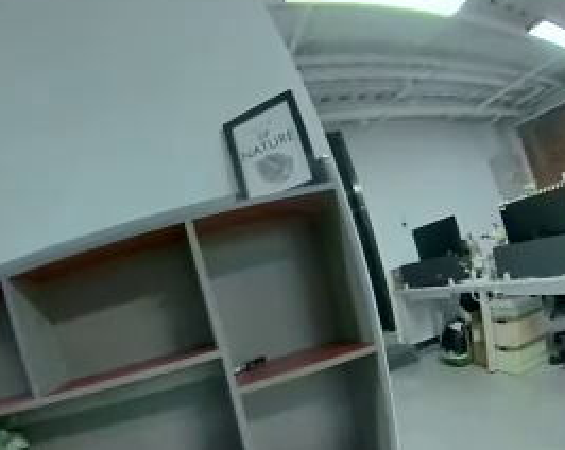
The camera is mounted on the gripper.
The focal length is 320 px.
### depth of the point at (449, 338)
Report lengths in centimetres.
297 cm.

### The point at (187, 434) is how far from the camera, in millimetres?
The camera is 500 mm from the point at (187, 434).

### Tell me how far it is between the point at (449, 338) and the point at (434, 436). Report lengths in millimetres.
My estimate is 1377 mm.

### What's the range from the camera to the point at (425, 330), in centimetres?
Roughly 347 cm from the viewpoint.

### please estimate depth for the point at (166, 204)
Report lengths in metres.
Approximately 0.61 m.

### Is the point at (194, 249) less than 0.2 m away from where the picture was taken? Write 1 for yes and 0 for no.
0

